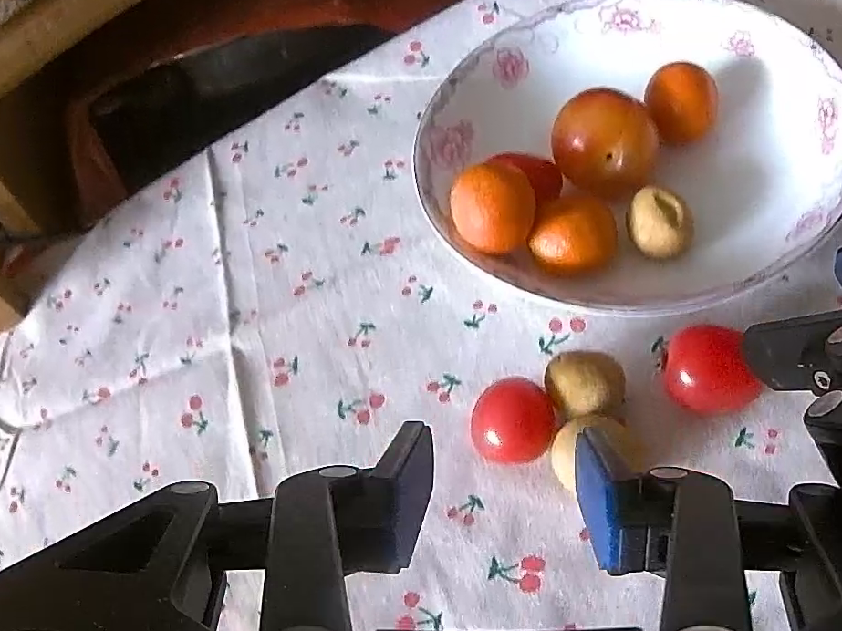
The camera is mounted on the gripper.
> Can you estimate how wide the red tomato actually is?
about 2.7 cm
> depth of the dark chair
about 41.0 cm
> Depth-wise, the cherry-print cloth or the red tomato: which comes first?
the red tomato
> i need the depth for the big red-orange fruit
about 24.4 cm
> Say the depth of the white bowl.
about 22.2 cm
